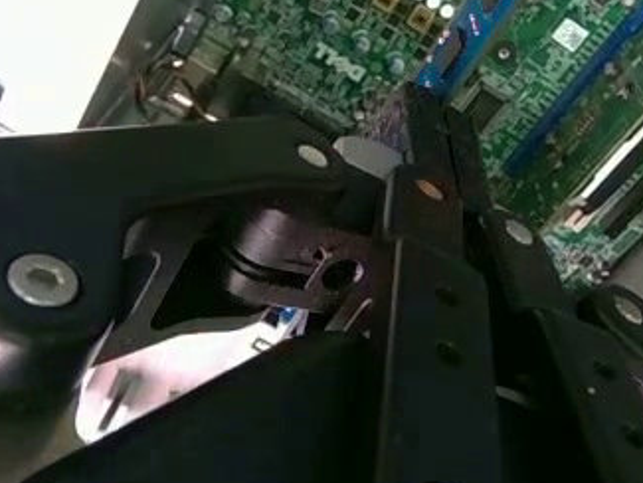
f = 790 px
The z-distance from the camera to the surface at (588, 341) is 3.9in.
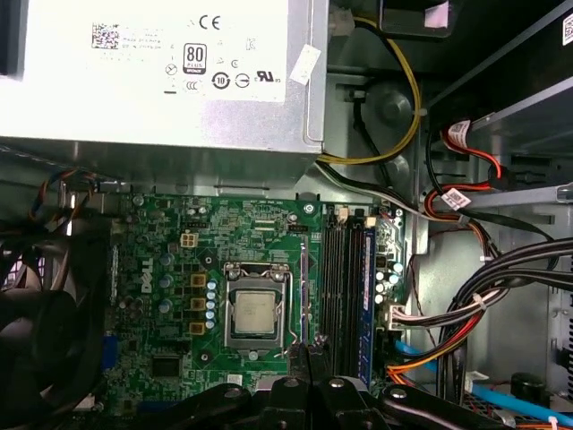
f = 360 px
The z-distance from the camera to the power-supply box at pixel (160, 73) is 5.3in.
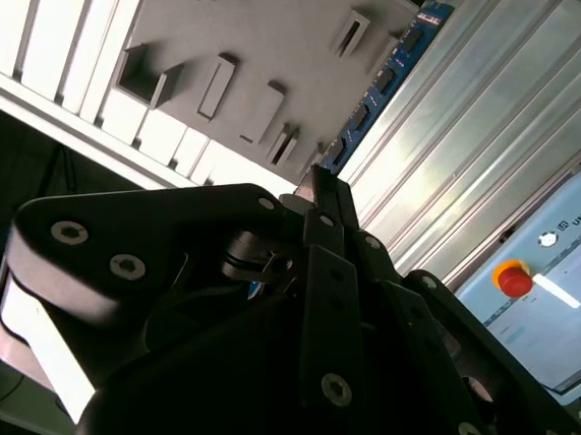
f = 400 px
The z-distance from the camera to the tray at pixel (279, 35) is 13.1in.
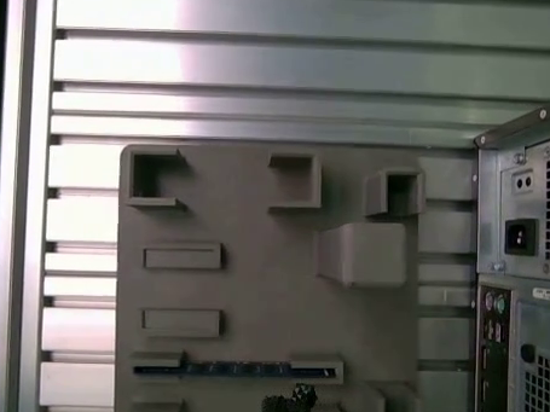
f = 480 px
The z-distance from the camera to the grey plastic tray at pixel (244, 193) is 13.7in.
